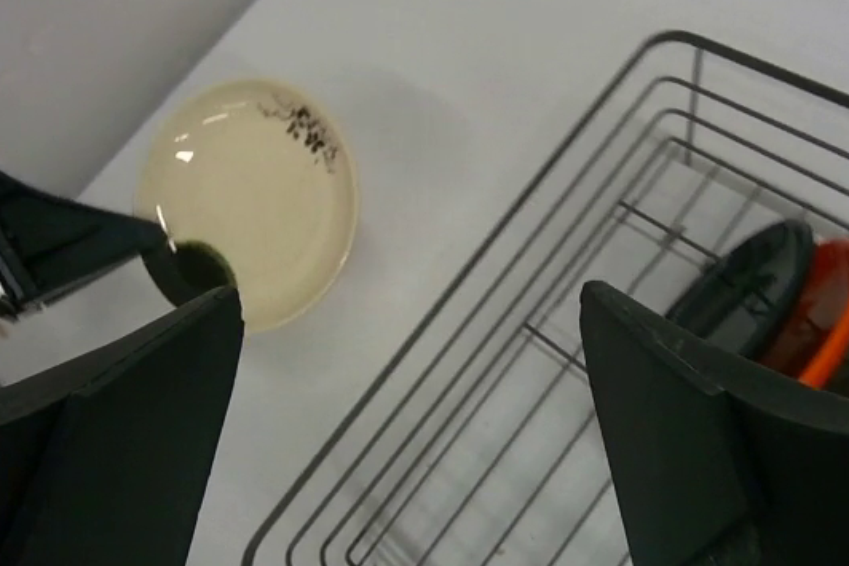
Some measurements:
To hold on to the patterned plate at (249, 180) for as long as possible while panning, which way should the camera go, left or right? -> left
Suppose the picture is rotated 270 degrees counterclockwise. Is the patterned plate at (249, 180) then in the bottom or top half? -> top
